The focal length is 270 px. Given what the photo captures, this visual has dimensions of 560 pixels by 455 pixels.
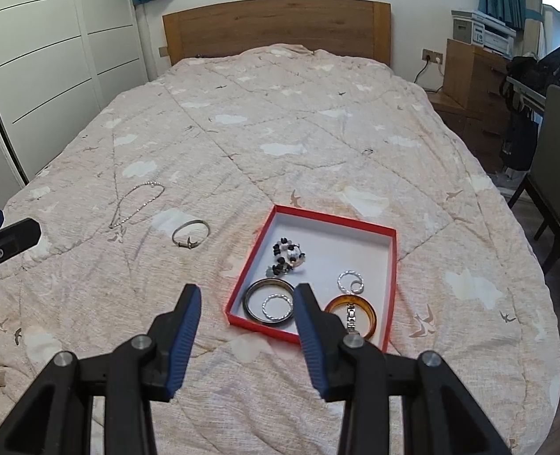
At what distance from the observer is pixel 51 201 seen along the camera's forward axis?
53.0 cm

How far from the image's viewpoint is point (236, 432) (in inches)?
8.87

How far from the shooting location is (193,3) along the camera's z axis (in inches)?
53.24

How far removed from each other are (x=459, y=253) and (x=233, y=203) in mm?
428

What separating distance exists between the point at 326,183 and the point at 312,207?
0.10 metres

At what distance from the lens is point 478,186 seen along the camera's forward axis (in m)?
0.52

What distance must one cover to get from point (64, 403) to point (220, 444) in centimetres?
25.7

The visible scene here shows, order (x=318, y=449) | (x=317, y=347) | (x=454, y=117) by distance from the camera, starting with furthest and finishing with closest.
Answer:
(x=454, y=117)
(x=318, y=449)
(x=317, y=347)

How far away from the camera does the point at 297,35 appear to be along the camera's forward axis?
4.735ft

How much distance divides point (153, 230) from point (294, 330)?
30.8cm

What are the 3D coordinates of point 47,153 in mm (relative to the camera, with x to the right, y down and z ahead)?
(-1157, -371, 956)

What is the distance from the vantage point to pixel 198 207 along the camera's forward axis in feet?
1.65

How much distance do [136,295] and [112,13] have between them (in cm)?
194.1

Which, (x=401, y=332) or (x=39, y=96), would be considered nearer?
(x=401, y=332)

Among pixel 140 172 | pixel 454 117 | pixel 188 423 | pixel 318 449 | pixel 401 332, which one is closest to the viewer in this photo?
pixel 318 449

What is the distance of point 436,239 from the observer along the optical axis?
0.43 metres

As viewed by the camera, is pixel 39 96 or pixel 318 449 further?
pixel 39 96

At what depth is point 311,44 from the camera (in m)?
1.48

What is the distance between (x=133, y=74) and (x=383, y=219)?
2009mm

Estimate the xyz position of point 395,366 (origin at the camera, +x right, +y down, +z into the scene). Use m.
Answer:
(0.038, 0.044, 0.073)

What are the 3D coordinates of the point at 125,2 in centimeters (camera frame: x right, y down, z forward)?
(-106.0, -165.7, 121.7)

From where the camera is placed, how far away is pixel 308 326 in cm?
9.5

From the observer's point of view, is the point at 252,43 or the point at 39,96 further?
the point at 252,43
